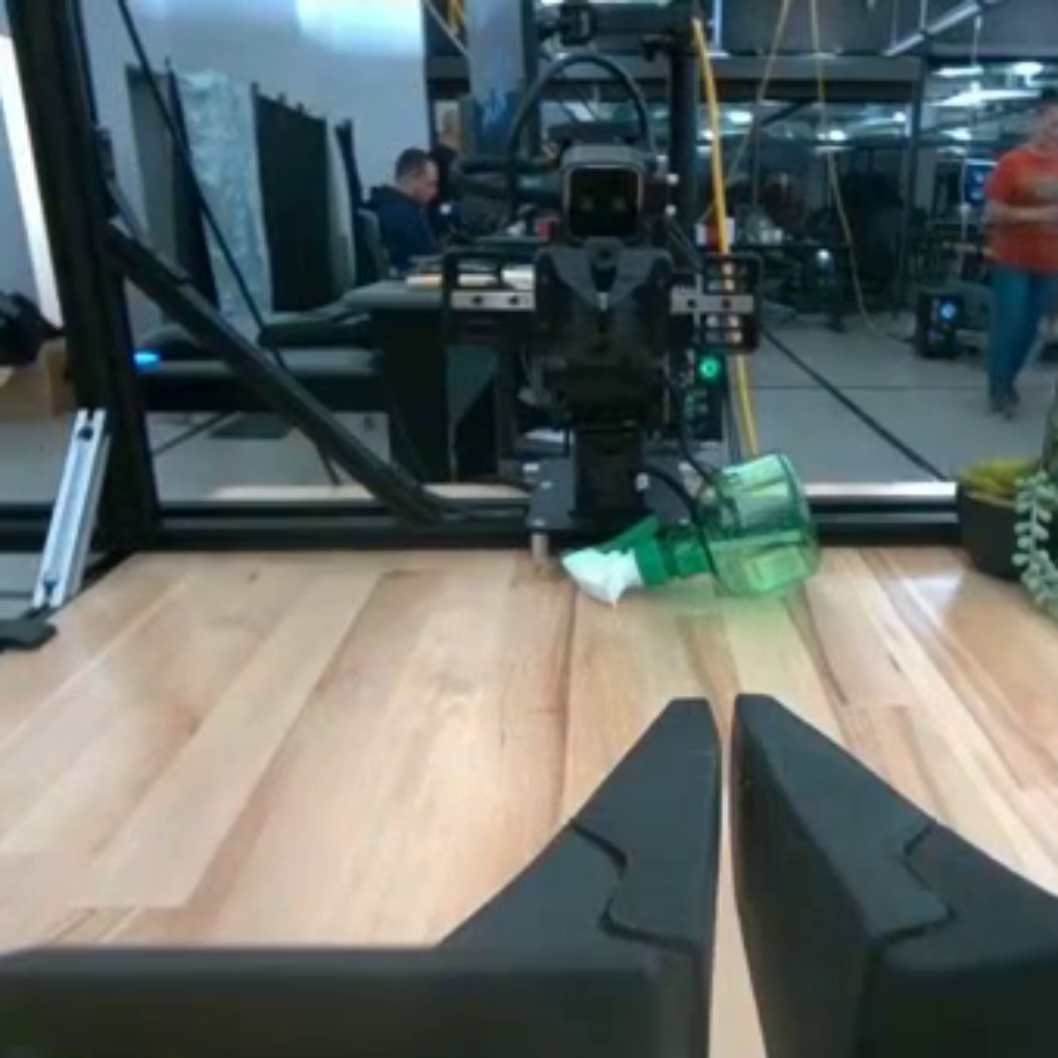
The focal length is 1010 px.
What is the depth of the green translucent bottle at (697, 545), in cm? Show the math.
Physical size ≈ 11.9 cm
Opposite edges: (638, 563), (808, 512)
Size in pixels = √((808 − 638)² + (563 − 512)²) = 177 px
Distance from the camera = focal length × physical size ÷ size in pixels = 1010 × 11.9 ÷ 177 = 67.9 cm
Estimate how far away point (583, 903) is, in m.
0.062
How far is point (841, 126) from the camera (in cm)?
544.0
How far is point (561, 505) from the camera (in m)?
0.754
